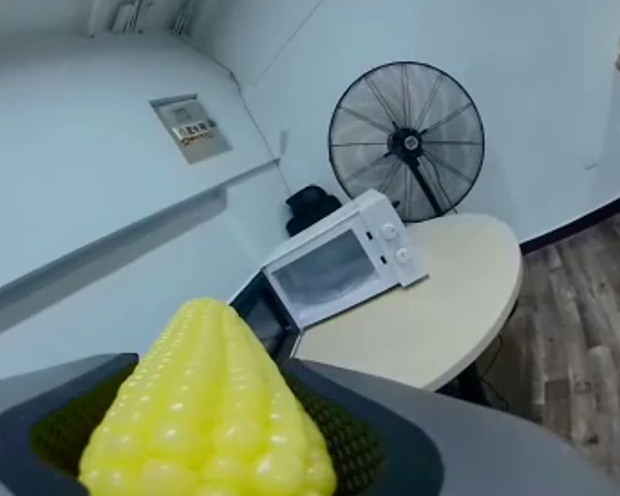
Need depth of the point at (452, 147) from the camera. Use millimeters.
approx. 1314 millimetres
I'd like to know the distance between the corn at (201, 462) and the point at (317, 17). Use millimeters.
approx. 2234 millimetres
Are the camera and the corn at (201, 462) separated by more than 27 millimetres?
yes
